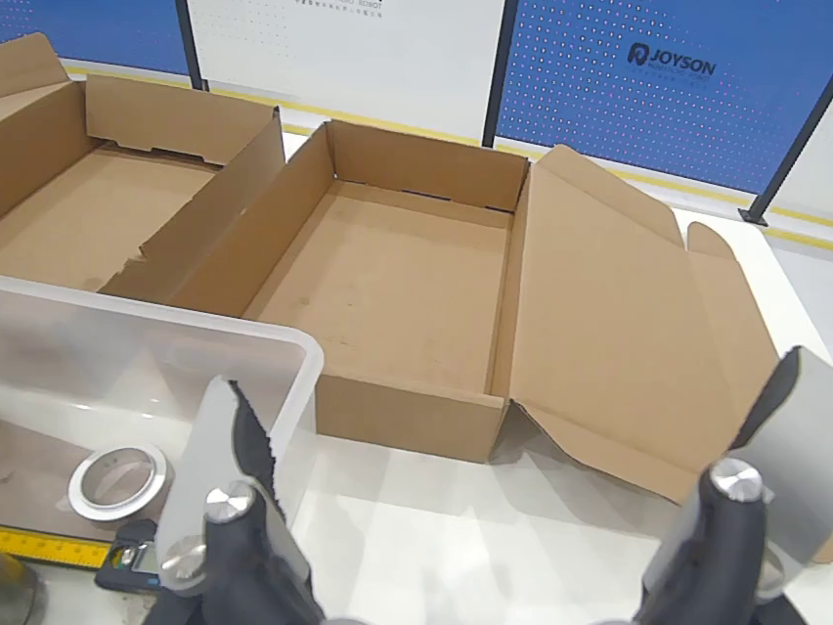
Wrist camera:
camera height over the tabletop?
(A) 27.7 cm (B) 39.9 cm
A

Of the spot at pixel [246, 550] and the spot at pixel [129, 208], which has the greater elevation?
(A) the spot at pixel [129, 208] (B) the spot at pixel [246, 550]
B

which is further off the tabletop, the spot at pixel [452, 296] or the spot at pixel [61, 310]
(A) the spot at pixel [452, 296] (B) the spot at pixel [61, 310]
B

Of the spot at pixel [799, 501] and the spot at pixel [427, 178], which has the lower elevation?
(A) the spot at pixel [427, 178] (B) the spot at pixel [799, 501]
A

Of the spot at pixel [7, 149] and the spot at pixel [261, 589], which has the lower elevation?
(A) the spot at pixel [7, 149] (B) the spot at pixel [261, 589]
A

